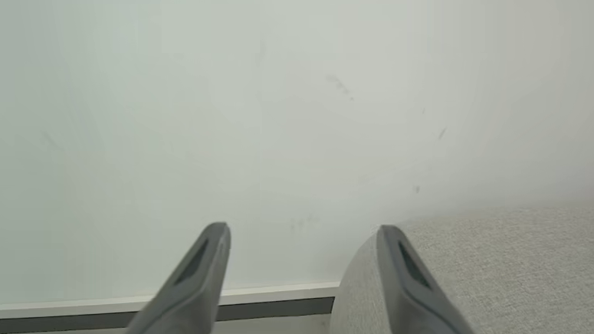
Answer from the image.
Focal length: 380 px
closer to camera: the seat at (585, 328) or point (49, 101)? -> the seat at (585, 328)
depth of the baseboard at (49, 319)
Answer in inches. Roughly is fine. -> Close to 27 in.
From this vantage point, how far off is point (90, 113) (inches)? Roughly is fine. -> 22 in.
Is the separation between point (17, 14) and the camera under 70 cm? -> yes
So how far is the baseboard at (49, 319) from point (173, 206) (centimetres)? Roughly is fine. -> Around 35 cm.
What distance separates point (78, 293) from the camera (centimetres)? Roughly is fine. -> 67 cm or so.
